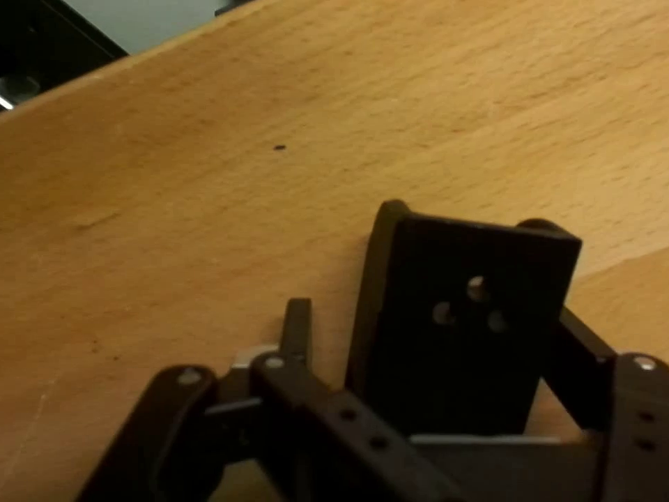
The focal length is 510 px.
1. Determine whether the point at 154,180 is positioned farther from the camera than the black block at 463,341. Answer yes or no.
yes
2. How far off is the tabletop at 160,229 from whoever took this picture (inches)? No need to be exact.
6 in from the camera.
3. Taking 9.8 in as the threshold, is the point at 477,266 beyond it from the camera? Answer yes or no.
no
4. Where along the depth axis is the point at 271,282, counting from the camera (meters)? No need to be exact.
Around 0.17 m.
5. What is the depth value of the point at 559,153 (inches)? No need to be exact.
Estimated at 6 in.
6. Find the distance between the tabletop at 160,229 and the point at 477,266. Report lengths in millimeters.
~99 mm
